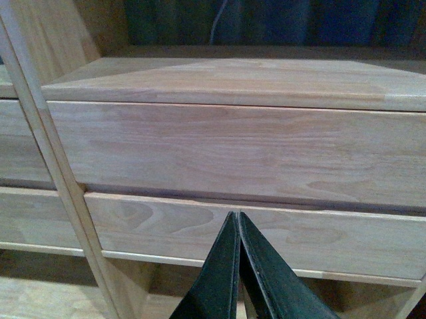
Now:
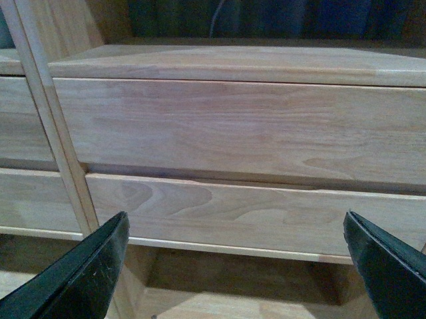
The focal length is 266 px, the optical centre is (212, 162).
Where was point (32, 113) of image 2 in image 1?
[27, 135]
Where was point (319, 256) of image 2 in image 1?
[322, 273]
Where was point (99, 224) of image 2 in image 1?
[99, 241]
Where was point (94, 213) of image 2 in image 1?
[94, 231]
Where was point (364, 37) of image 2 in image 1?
[370, 41]
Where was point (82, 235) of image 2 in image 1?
[82, 251]
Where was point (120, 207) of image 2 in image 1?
[120, 225]
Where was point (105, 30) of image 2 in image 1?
[101, 42]
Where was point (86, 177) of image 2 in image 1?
[85, 196]
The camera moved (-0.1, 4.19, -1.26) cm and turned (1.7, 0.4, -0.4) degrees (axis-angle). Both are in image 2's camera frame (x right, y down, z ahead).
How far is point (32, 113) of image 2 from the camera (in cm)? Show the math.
Match in image 1: (27, 135)
Lens distortion: small
Corrected for the turn = (27, 135) rotated by (-1.7, -0.4, 0.4) degrees = (25, 142)
Shift in y = 142 - 113 = 29 px
Pixels from centre = 142 - 162 = -20 px
Depth = (focal length × move down - pixels from centre × move ahead) / shift = (266 × 4.19 - (-20) × (-1.26)) / 29 = (1114.54 - 25.2) / 29 = 1089.34 / 29 = 37.6 cm
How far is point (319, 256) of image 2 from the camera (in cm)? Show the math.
Match in image 1: (322, 273)
Lens distortion: small
Corrected for the turn = (322, 273) rotated by (-1.7, -0.4, 0.4) degrees = (320, 283)
Shift in y = 283 - 256 = 27 px
Pixels from centre = 283 - 162 = 121 px
Depth = (focal length × move down - pixels from centre × move ahead) / shift = (266 × 4.19 - 121 × (-1.26)) / 27 = (1114.54 - (-152.46)) / 27 = 1267 / 27 = 46.9 cm
